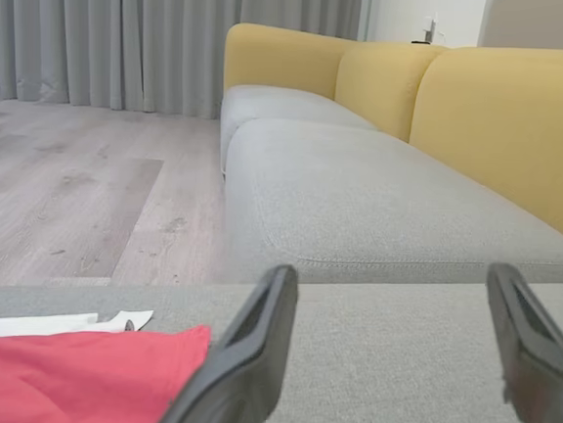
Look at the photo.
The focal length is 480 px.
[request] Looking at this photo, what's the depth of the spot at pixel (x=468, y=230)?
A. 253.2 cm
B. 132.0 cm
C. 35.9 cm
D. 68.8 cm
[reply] D.
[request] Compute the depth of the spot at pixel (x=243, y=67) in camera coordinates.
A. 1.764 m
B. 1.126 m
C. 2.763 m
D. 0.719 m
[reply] C.
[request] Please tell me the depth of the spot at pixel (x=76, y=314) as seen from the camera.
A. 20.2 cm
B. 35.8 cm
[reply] B.
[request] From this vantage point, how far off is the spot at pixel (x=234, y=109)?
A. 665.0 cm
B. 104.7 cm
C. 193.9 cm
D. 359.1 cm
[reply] C.
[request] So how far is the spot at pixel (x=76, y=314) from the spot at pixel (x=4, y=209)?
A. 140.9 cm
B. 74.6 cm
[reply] A.
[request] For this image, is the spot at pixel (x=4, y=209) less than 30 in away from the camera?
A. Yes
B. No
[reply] B.
